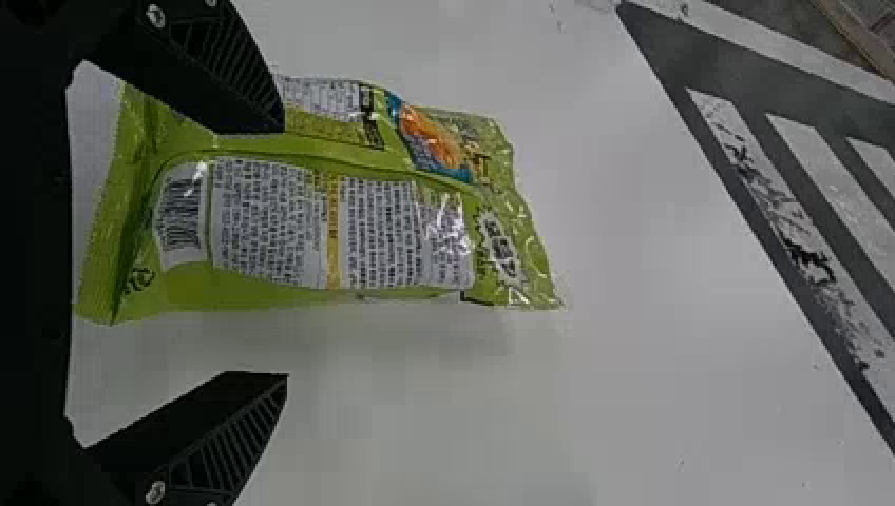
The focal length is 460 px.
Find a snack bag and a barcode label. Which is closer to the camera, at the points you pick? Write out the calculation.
Snack bag: at (364, 205), depth ≈ 23.7 cm
Barcode label: at (178, 220), depth ≈ 19.2 cm
Comparison: 19.2 < 23.7
Closer to the camera: barcode label
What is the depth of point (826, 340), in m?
1.809
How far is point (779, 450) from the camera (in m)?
0.332
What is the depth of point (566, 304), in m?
0.323
